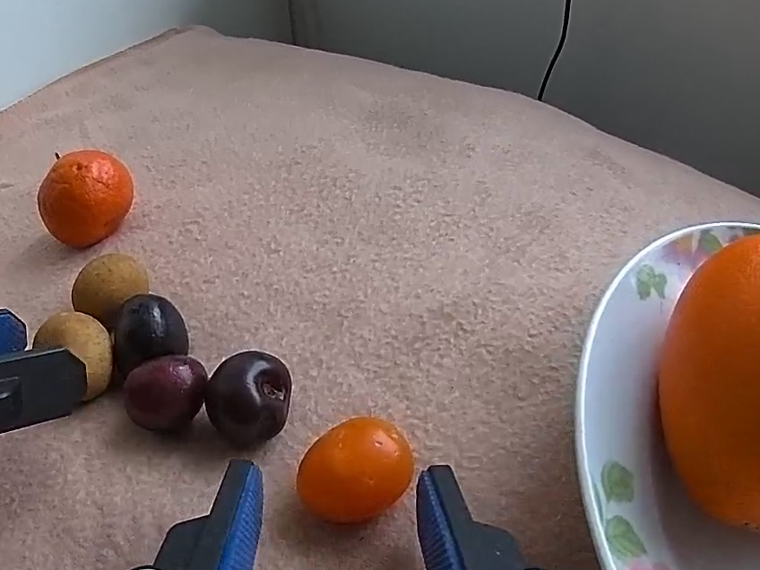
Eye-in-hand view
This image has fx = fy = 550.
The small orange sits 12 cm from the camera.
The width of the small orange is 3 cm.
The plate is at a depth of 13 cm.
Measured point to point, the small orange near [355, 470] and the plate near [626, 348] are 8 cm apart.
